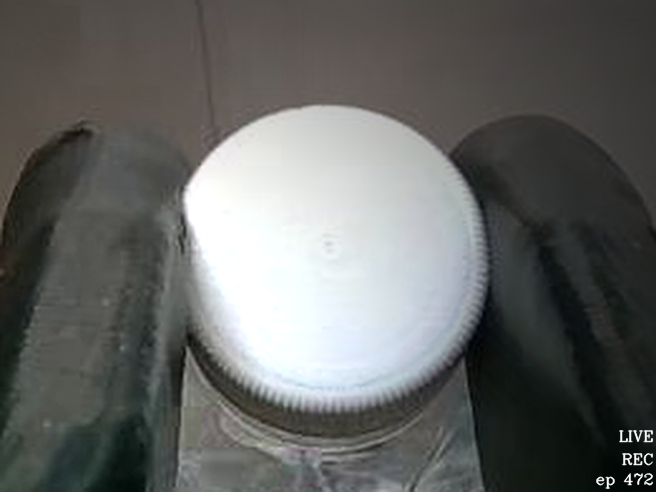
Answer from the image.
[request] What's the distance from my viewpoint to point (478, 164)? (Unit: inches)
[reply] Approx. 4 inches.
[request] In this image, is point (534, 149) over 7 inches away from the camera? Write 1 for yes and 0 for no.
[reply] 0
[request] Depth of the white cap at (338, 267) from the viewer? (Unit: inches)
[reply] Approx. 3 inches.
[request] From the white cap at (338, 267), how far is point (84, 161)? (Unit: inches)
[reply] Approx. 1 inch.
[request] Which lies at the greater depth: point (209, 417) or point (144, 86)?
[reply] Point (144, 86).
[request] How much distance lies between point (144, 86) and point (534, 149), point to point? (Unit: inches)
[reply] Approx. 25 inches.
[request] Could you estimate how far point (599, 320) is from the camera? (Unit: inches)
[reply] Approx. 3 inches.
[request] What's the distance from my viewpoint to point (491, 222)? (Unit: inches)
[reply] Approx. 3 inches.
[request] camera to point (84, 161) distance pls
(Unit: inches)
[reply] Approx. 3 inches.
